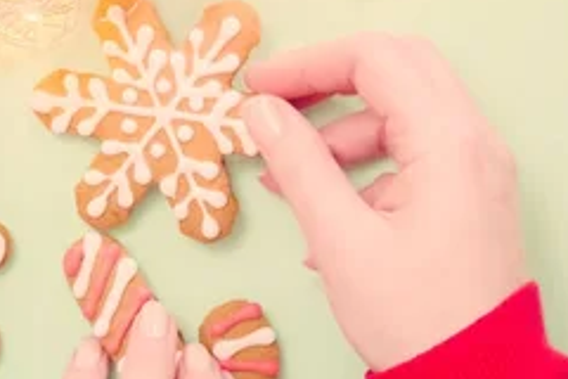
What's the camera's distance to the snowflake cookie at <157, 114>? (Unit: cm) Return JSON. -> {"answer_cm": 61.8}
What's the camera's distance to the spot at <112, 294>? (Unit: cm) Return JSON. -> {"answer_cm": 62.7}
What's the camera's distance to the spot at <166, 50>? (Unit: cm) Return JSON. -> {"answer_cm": 62.0}
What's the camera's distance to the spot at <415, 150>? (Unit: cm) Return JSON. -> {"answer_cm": 56.9}
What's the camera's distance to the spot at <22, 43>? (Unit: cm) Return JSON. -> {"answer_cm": 63.8}
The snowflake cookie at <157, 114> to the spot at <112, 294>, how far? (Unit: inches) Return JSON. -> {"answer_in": 2.8}
